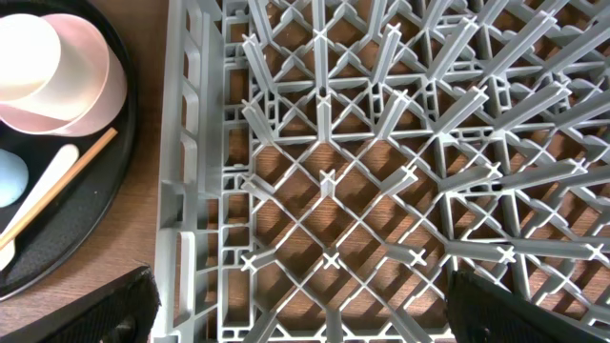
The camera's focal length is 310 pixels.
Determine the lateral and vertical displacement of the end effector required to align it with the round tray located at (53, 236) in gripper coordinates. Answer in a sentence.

Move the gripper 24.7 cm to the left and 11.4 cm down.

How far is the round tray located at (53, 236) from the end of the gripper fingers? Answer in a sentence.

From the end effector fingertips to the round tray it is 32.3 cm.

